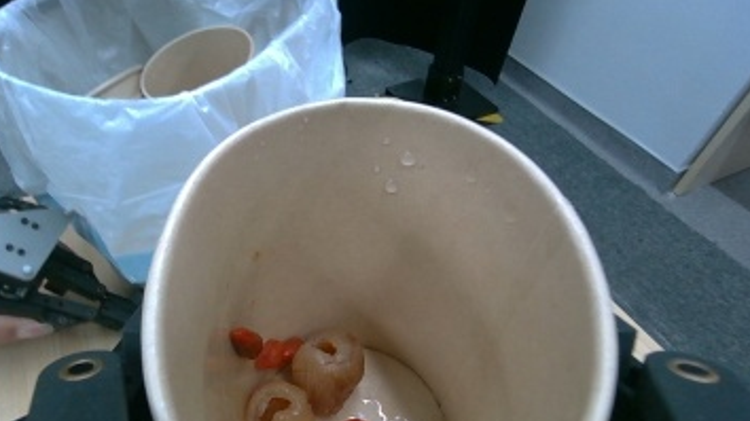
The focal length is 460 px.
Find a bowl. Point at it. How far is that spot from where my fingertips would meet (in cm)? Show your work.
Where the fingertips would meet: at (353, 276), depth ≈ 11.2 cm
Bowl: at (369, 223), depth ≈ 13.4 cm
Forward = object depth - fingertip depth = 13.4 - 11.2 = 2.2 cm
Right of the fingertips ≈ 0.7 cm
Down from the fingertips ≈ -1.4 cm
Distance = √(forward² + right² + down²) = √(2.2² + 0.7² + (-1.4)²) = 2.7 cm
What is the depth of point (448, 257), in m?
0.123
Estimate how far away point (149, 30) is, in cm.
38.2
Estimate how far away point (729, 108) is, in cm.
117.2
